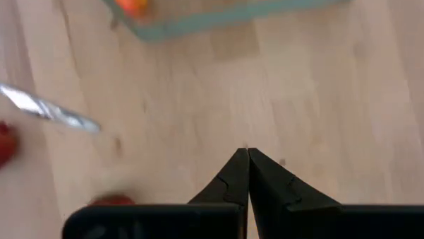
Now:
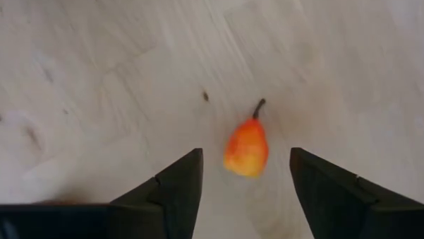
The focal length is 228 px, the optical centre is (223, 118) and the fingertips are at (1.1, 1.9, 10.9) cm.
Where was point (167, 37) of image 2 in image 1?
[232, 108]
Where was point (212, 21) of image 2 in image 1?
[262, 105]
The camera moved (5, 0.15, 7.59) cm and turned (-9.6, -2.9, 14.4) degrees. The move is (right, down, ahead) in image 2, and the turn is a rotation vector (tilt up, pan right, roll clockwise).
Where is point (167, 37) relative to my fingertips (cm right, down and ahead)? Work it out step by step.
Same point in image 1: (232, 108)
Lens distortion: small
Corrected for the turn = (232, 108) rotated by (9.6, 2.9, -14.4) degrees = (236, 66)
Disparity in x = 236 - 167 = 69 px
Pixels from centre = 236 - 223 = 13 px
Depth = (focal length × move right - pixels from centre × move ahead) / disparity = (228 × 5 - 13 × 7.59) / 69 = (1140 - 98.67) / 69 = 1041.33 / 69 = 15.1 cm
Right of the camera = (x - centre x) × depth / focal length = (167 - 223) × 15.1 / 228 = -3.7 cm
Down from the camera = (y - centre y) × depth / focal length = (37 - 118) × 15.1 / 228 = -5.4 cm
Offset = (right, down, depth) - fingertips = (-3.7, -5.4, 15.1) - (1.1, 1.9, 10.9) = (-4.8, -7.3, 4.2) cm
Between the fingers? no
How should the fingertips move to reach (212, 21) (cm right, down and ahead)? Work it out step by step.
Same point in image 1: (262, 105)
Lens distortion: small
Corrected for the turn = (262, 105) rotated by (9.6, 2.9, -14.4) degrees = (266, 55)
Disparity in x = 266 - 212 = 54 px
Pixels from centre = 266 - 223 = 43 px
Depth = (focal length × move right - pixels from centre × move ahead) / disparity = (228 × 5 - 43 × 7.59) / 54 = (1140 - 326.37) / 54 = 813.63 / 54 = 15.1 cm
Right of the camera = (x - centre x) × depth / focal length = (212 - 223) × 15.1 / 228 = -0.7 cm
Down from the camera = (y - centre y) × depth / focal length = (21 - 118) × 15.1 / 228 = -6.4 cm
Offset = (right, down, depth) - fingertips = (-0.7, -6.4, 15.1) - (1.1, 1.9, 10.9) = (-1.8, -8.3, 4.2) cm
Between the fingers? no
